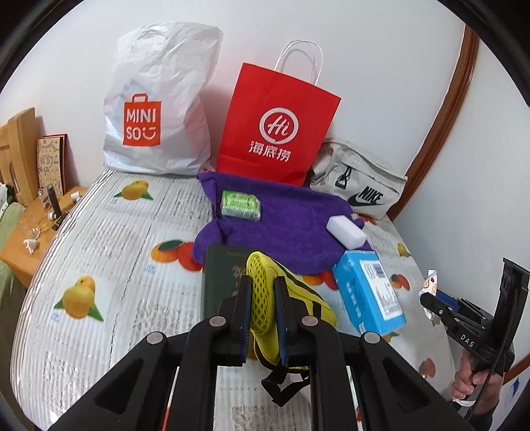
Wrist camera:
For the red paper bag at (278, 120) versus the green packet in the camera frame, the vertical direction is up.
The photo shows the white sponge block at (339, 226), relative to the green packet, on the right.
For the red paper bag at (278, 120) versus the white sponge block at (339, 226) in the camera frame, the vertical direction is up.
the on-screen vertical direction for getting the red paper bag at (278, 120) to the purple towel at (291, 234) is down
